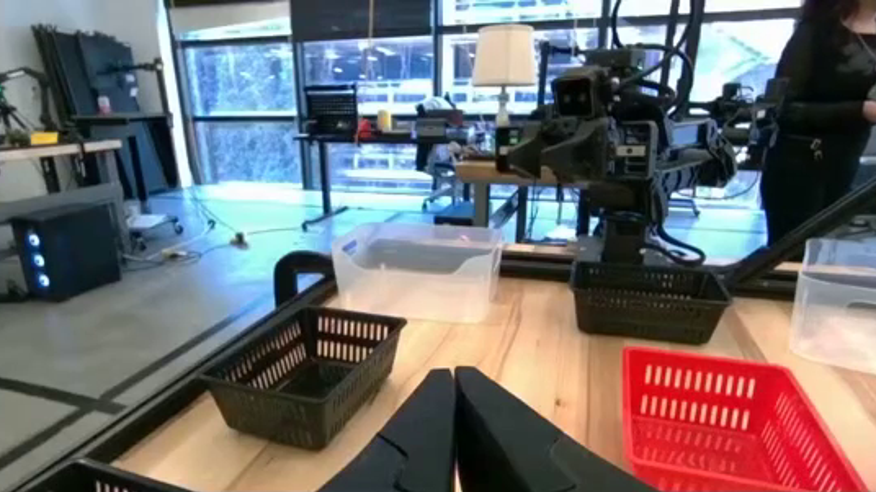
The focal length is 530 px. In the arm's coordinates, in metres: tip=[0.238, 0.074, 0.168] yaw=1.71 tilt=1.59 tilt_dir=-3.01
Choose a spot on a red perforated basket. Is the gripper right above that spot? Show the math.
Red perforated basket: at (726, 433)
Spot straight below the gripper: below the image
Offset right in the image ~ 0.236 m
Offset up in the image ~ 0.248 m
Image right, in the arm's axes = (cos(yaw), sin(yaw)) = (cos(1.71), sin(1.71)) = (-0.139, 0.990)
Image up, in the arm's axes = (-sin(yaw), cos(yaw)) = (-0.990, -0.139)
Move = offset right * image right + offset up * image up = 0.236 * (-0.139, 0.990) + 0.248 * (-0.990, -0.139) = (-0.278, 0.199) m
Goal = tip + move = (0.238, 0.074) + (-0.278, 0.199) = (-0.040, 0.273) m
Length of the move = sqrt((-0.278)**2 + 0.199**2) = 0.342 m
Lined up (within 0.02 m)? 0.342 >= 0.02, so no
